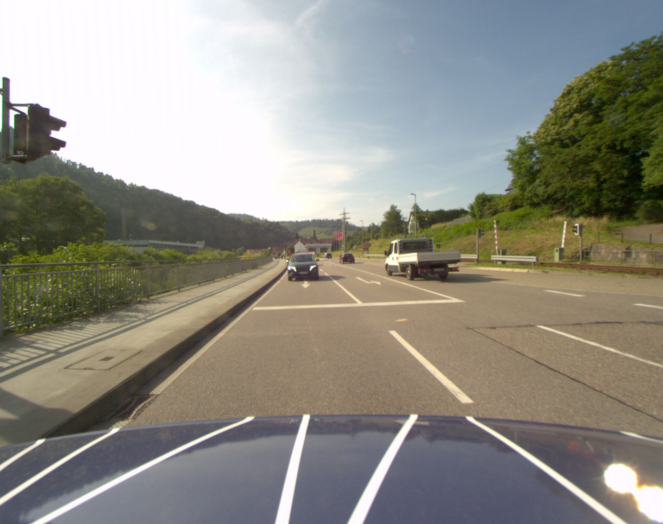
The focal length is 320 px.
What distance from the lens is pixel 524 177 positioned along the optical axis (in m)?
40.5

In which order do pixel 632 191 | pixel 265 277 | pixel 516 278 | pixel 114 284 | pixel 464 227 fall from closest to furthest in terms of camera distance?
pixel 114 284 → pixel 516 278 → pixel 265 277 → pixel 632 191 → pixel 464 227

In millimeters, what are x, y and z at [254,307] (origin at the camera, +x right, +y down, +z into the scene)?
(-2586, 1485, 10229)

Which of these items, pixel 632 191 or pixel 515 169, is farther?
pixel 515 169

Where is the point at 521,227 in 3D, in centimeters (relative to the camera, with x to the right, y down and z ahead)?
(2320, -429, 4124)

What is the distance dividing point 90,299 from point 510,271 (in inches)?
798

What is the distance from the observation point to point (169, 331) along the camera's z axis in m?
6.24

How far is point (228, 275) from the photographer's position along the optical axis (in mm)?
19711

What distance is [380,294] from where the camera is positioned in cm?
1240

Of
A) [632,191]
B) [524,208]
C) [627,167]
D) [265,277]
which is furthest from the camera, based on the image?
[524,208]

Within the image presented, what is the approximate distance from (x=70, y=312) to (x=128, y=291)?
2087 mm

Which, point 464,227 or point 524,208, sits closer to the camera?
point 524,208

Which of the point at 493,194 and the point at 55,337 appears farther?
the point at 493,194

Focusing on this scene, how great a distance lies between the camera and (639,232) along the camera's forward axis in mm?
28302

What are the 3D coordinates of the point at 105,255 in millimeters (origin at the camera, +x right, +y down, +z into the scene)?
(-43353, -1131, 57360)

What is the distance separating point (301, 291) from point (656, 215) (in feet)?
117

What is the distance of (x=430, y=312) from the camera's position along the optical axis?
28.5 feet

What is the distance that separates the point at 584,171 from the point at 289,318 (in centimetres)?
3987

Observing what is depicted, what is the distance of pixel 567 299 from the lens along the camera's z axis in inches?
396

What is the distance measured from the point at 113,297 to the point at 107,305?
0.85 ft

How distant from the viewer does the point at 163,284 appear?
419 inches

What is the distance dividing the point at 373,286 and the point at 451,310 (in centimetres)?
665

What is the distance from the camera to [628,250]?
24.0 metres
